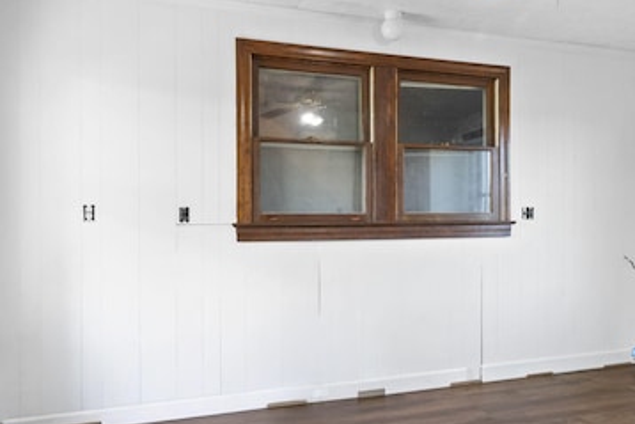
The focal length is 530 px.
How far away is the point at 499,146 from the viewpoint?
3953 millimetres

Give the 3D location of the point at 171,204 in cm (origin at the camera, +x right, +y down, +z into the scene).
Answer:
(-89, -4, 332)

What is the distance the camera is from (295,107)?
362 cm

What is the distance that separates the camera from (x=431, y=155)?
385 cm

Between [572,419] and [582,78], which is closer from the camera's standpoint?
[572,419]

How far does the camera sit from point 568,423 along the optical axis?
3.04 m

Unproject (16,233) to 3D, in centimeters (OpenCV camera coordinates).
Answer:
(-169, 12, 312)

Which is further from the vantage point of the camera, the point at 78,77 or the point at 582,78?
the point at 582,78

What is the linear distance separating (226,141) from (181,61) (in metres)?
0.55

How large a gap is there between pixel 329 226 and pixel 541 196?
71.0 inches

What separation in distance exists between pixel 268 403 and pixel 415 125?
219 cm

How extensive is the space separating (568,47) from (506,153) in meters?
1.07

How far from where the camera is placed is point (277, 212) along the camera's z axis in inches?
140

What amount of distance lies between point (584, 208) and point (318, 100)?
238 centimetres

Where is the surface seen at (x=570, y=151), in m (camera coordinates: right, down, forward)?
(2.07, -0.49, 4.17)

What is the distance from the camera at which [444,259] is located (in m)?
3.84

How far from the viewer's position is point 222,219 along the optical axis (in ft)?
11.2

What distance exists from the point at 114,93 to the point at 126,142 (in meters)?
0.30

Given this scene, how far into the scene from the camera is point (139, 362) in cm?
325

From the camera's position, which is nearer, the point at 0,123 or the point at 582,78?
the point at 0,123

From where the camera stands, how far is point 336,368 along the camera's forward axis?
11.8 ft
